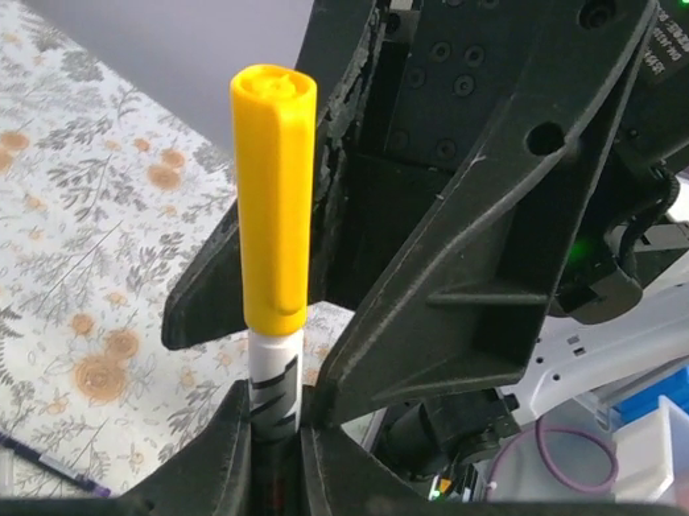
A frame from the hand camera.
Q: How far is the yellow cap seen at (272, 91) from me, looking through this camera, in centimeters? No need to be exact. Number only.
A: 8
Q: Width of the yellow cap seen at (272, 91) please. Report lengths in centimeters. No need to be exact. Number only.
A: 1
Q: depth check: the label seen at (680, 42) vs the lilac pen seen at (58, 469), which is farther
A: lilac pen
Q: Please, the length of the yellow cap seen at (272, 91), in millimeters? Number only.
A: 43
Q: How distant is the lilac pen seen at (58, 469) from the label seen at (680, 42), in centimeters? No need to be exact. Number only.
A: 43
